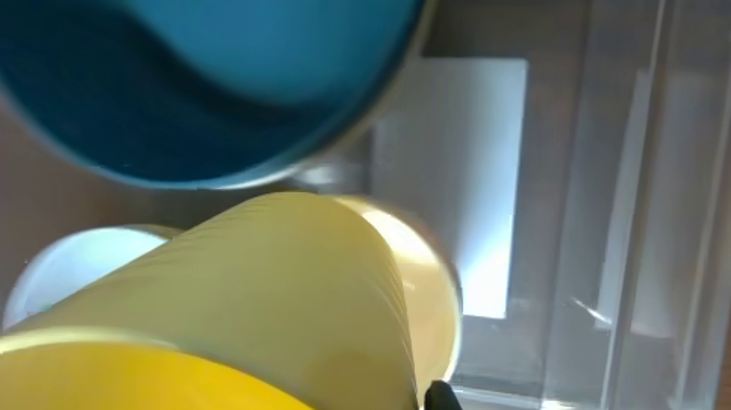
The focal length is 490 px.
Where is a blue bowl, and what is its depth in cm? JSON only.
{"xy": [191, 77], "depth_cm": 21.3}
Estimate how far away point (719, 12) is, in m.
0.21
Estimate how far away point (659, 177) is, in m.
0.23
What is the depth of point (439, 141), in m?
0.24
